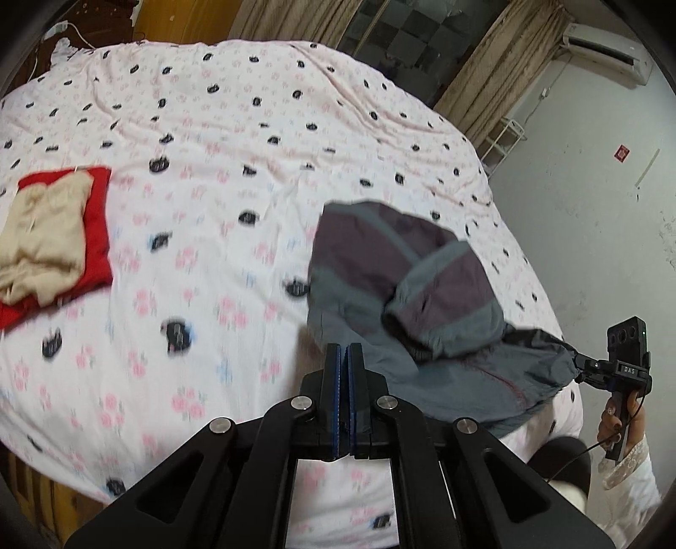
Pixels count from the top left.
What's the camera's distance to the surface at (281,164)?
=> 402 millimeters
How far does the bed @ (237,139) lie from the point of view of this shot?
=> 417 millimeters
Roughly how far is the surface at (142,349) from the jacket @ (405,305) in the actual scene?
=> 250 millimeters
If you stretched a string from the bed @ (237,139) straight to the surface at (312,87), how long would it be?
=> 358 millimeters
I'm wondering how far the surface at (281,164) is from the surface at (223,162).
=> 99 millimeters
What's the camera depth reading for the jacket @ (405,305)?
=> 260 millimeters
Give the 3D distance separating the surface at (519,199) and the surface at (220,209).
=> 1975 millimeters
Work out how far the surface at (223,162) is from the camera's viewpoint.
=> 352 millimeters
